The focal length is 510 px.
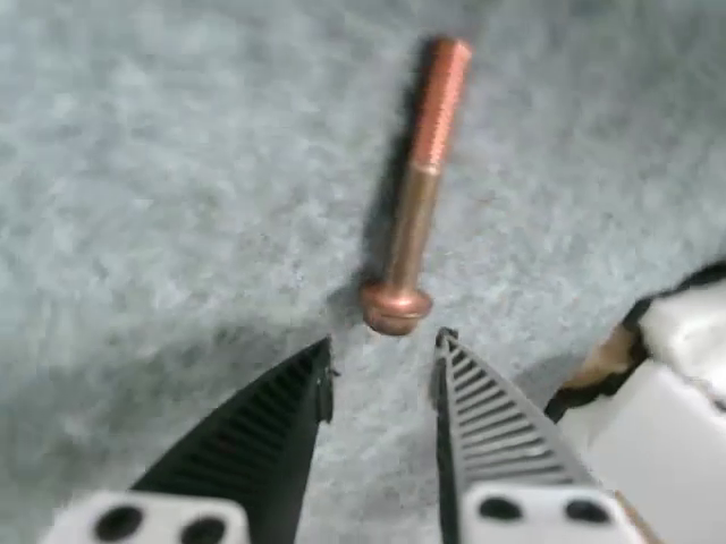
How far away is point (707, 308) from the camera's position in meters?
0.181

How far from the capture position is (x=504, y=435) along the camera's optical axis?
0.090 metres

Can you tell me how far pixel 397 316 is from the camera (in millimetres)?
136

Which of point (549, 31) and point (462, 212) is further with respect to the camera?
point (462, 212)

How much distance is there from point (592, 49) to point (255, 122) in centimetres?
8.4

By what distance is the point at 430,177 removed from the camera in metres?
0.123

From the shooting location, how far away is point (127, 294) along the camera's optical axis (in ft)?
0.415

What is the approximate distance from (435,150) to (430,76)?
0.054 ft

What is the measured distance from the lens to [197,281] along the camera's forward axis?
0.130 meters

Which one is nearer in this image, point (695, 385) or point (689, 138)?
point (689, 138)

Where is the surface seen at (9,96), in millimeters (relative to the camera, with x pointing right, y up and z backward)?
(-68, 34, -98)

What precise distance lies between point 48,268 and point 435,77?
9.8cm

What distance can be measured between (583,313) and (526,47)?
0.096m

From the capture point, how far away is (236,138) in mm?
114

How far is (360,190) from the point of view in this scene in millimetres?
129

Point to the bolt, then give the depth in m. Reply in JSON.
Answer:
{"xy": [419, 193], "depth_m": 0.124}

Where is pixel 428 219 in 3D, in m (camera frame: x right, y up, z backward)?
(0.016, 0.013, -0.129)
